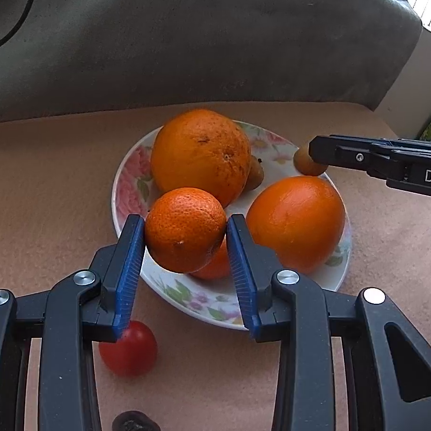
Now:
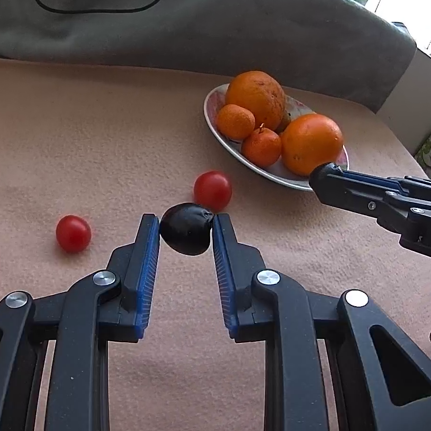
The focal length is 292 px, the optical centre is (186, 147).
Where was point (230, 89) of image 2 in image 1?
[155, 152]
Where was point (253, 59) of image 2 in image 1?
[202, 76]
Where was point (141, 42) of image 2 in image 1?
[20, 88]
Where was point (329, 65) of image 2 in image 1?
[314, 63]
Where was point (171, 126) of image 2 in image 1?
[73, 217]
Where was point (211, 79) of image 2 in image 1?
[139, 116]
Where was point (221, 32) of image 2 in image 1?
[139, 49]
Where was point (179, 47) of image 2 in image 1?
[77, 84]
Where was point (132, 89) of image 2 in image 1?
[24, 157]
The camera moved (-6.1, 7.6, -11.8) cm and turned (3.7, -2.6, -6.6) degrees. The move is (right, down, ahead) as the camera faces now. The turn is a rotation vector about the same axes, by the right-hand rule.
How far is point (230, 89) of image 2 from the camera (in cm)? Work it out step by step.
Same point in image 1: (155, 152)
Lens distortion: small
With the camera's turn undone = (155, 152) rotated by (-3.7, 2.6, 6.6) degrees = (167, 168)
Shift in y = 168 - 89 = 79 px
Pixels from centre = 168 - 147 = 21 px
Depth = (focal length × move down - pixels from centre × move ahead) / shift = (292 × 7.6 - 21 × (-11.8)) / 79 = (2219.2 - (-247.8)) / 79 = 2467 / 79 = 31.2 cm
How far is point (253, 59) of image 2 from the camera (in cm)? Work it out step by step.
Same point in image 1: (202, 76)
Lens distortion: too large to triangulate
Estimated depth ≈ 38.5 cm
